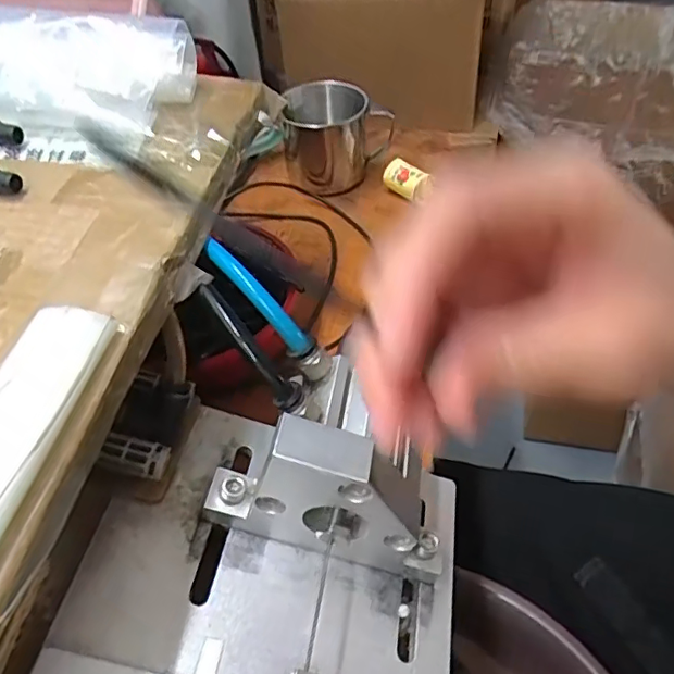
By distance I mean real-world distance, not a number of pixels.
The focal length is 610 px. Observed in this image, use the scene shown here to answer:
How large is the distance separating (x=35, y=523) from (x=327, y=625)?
0.134 meters

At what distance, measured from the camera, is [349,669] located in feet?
0.808

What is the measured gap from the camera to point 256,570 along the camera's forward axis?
26.1cm

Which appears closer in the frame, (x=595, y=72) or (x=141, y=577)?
(x=141, y=577)

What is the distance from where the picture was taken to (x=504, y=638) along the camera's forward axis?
18.21 inches

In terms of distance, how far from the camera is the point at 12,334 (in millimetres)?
217

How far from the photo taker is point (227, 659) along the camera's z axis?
0.236m

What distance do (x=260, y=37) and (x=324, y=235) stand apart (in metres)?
1.458

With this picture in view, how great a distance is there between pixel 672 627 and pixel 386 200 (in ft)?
1.203

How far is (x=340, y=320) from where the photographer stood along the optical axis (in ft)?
1.420

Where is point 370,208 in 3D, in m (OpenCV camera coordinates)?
(0.027, -0.105, 0.499)

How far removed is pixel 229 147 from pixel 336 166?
0.223 metres

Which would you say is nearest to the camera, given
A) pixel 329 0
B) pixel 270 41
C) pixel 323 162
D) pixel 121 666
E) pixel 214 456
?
pixel 121 666

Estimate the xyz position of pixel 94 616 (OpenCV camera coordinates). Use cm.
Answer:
(-9.3, 10.7, 23.3)

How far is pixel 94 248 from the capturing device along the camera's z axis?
25.2 cm

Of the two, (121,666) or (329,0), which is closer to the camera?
(121,666)

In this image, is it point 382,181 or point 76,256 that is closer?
point 76,256

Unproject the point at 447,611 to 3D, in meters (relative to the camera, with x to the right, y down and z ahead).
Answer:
(0.049, 0.121, 0.270)

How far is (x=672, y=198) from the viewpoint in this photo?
1067 mm

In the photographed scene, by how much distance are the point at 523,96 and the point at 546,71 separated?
0.072 metres

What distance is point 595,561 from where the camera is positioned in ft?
1.426

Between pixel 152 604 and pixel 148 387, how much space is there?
93 mm

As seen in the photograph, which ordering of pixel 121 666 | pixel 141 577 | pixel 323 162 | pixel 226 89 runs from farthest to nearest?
pixel 323 162 > pixel 226 89 > pixel 141 577 > pixel 121 666
